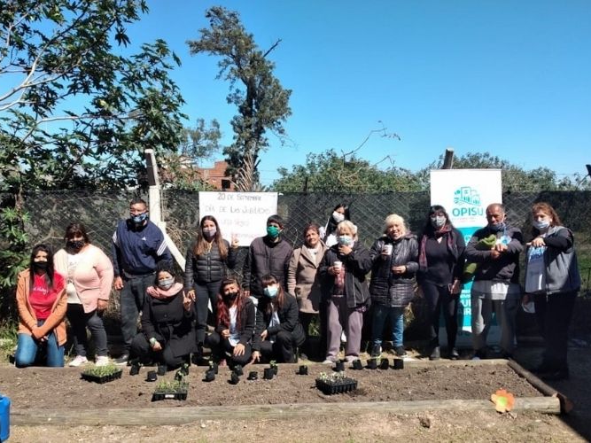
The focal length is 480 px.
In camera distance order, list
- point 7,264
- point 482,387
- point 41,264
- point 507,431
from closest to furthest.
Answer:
point 507,431, point 482,387, point 41,264, point 7,264

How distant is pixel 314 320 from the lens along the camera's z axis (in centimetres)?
628

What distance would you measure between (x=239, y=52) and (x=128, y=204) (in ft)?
95.0

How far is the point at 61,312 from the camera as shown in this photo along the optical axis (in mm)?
5061

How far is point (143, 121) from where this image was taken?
660 centimetres

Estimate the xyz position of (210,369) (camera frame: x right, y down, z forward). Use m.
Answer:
(-0.81, 1.42, 4.61)

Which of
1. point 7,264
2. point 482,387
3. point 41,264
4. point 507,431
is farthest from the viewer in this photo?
point 7,264

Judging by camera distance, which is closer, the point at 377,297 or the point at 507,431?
the point at 507,431

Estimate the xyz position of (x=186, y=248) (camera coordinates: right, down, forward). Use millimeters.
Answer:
(-1416, 351, 6286)

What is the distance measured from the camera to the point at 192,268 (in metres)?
5.34

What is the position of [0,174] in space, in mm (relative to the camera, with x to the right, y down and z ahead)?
(-3825, -615, 6273)

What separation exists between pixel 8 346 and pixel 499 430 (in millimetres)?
5440

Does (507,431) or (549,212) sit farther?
(549,212)

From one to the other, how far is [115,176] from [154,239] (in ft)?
6.29

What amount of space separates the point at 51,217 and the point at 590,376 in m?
6.47

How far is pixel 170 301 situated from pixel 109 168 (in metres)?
2.62

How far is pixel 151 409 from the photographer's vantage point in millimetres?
3718

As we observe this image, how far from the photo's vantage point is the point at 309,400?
4016 mm

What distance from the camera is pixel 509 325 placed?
5217 mm

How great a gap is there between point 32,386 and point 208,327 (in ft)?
7.00

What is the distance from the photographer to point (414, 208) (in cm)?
626

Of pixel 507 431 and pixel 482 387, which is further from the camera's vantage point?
pixel 482 387

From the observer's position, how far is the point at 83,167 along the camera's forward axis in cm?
665
